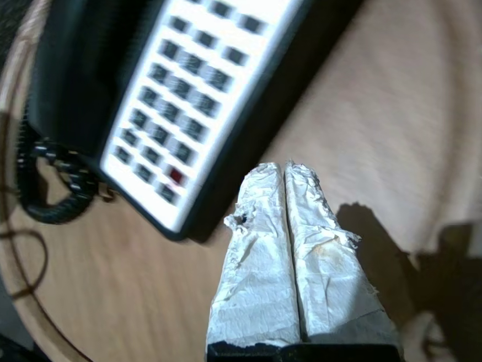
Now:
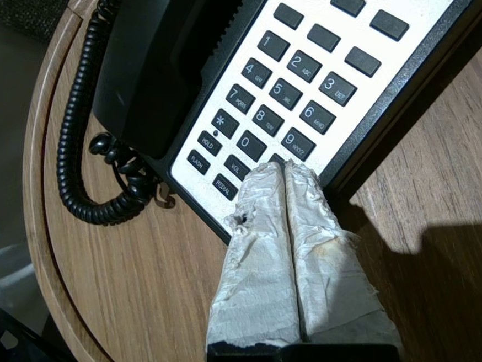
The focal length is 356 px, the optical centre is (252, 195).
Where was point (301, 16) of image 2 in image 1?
[188, 24]
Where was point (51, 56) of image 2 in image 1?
[6, 79]
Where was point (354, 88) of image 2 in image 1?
[233, 78]
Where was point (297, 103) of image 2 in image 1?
[190, 95]
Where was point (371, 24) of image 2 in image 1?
[237, 25]
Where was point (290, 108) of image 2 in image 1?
[186, 100]
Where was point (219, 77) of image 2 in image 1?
[130, 81]
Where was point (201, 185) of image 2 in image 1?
[128, 176]
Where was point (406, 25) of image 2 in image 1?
[267, 24]
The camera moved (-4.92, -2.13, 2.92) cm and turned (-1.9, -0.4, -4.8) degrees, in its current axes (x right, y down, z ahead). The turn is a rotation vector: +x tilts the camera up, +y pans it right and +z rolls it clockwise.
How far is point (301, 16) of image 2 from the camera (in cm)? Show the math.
In image 1: (188, 24)
Lens distortion: small
Corrected for the turn = (188, 24) rotated by (1.9, 0.4, 4.8) degrees = (205, 5)
Disparity in x = 205 - 301 = -96 px
Pixels from centre = 205 - 252 = -47 px
Depth = (focal length · move right - pixels from centre · move ahead) / disparity = (356 · (-4.92) - (-47) · 2.92) / (-96) = (-1751.52 - (-137.24)) / (-96) = -1614.28 / (-96) = 16.8 cm
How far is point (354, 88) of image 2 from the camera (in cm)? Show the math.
In image 1: (233, 78)
Lens distortion: small
Corrected for the turn = (233, 78) rotated by (1.9, 0.4, 4.8) degrees = (246, 64)
Disparity in x = 246 - 354 = -108 px
Pixels from centre = 246 - 252 = -6 px
Depth = (focal length · move right - pixels from centre · move ahead) / disparity = (356 · (-4.92) - (-6) · 2.92) / (-108) = (-1751.52 - (-17.52)) / (-108) = -1734 / (-108) = 16.1 cm
